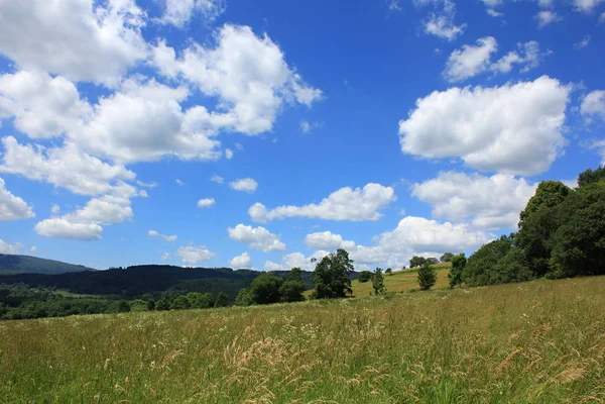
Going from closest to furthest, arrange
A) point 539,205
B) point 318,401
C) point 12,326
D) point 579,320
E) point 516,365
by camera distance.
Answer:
point 318,401 → point 516,365 → point 579,320 → point 12,326 → point 539,205

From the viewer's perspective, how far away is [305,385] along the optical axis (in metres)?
4.49

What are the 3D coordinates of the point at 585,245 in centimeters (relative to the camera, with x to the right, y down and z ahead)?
(3408, 529, 4378)

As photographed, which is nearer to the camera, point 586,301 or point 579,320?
point 579,320

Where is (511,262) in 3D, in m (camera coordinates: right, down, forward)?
(34.32, 9.84, 59.59)

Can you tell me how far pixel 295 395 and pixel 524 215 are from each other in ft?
270

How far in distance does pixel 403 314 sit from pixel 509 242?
8260cm

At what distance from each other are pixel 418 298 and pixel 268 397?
15.1 metres

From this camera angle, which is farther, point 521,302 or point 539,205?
point 539,205

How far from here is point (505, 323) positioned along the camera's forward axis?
24.9ft

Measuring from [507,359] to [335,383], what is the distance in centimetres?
222

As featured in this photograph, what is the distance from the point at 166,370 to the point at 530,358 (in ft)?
17.0

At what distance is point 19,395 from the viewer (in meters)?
4.69

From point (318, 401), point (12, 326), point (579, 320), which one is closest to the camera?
point (318, 401)

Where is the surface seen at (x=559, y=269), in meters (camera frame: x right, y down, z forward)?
(33.31, 8.70, 47.16)

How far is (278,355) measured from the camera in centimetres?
494

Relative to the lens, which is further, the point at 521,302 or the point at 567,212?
the point at 567,212

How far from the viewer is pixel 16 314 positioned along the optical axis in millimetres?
59625

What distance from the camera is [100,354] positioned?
20.6ft

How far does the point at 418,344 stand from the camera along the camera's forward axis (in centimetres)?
572

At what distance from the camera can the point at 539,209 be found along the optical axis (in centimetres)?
6200

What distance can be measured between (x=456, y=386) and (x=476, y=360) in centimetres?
102

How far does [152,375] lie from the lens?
5.00 metres
